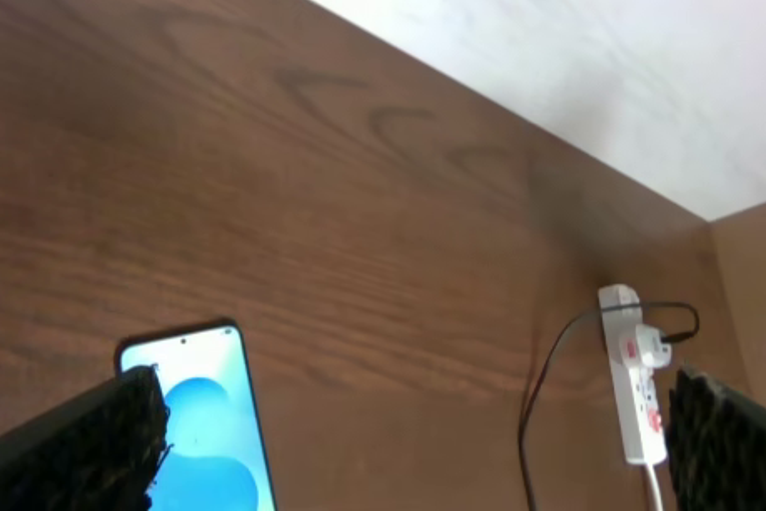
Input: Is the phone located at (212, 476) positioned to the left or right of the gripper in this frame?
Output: Left
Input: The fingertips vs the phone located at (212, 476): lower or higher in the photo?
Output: Higher
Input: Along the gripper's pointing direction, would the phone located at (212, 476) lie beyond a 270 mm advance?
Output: No
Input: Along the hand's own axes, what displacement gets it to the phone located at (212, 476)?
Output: 125 mm left / 205 mm down / 143 mm forward
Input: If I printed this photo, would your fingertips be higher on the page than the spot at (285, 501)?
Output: Yes
